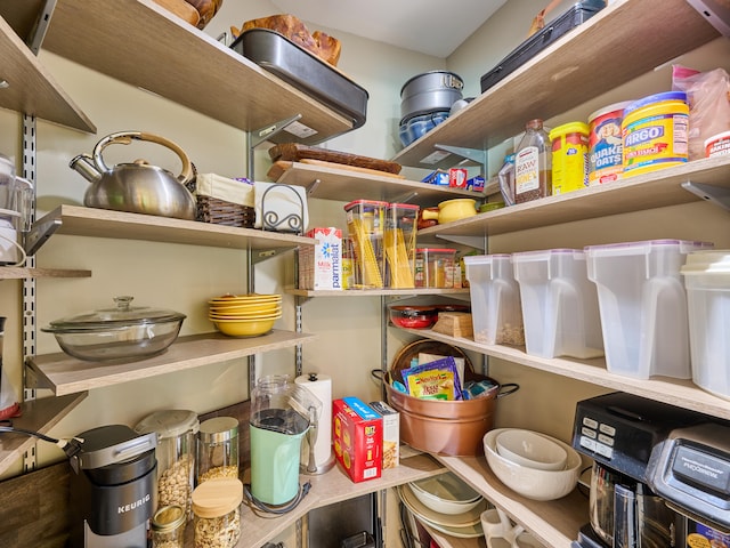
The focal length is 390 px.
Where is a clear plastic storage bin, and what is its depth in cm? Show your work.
Position in the image: (643, 306)
Edges: (634, 242), (653, 375)
Size in the image = √((653 - 634)² + (375 - 242)²) = 134 px
True size ≈ 23.0 cm
Depth = focal length × true size / size in the image = 390 × 23.0 / 134 = 66.9 cm
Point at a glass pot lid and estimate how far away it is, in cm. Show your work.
Position in the image: (115, 317)
Edges: (43, 329), (184, 314)
Size in the image = √((184 - 43)² + (329 - 314)²) = 142 px
True size ≈ 26.1 cm
Depth = focal length × true size / size in the image = 390 × 26.1 / 142 = 71.7 cm
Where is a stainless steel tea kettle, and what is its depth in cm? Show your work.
Position in the image: (136, 180)
Edges: (69, 163), (194, 198)
Size in the image = √((194 - 69)² + (198 - 163)²) = 130 px
True size ≈ 23.7 cm
Depth = focal length × true size / size in the image = 390 × 23.7 / 130 = 71.1 cm
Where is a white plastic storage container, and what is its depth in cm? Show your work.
Position in the image: (710, 319)
Edges: (706, 251), (713, 393)
Size in the image = √((713 - 706)² + (393 - 251)²) = 142 px
True size ≈ 20.9 cm
Depth = focal length × true size / size in the image = 390 × 20.9 / 142 = 57.4 cm
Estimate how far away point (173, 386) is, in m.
0.991
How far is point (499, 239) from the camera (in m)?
1.241
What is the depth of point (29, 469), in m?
0.783
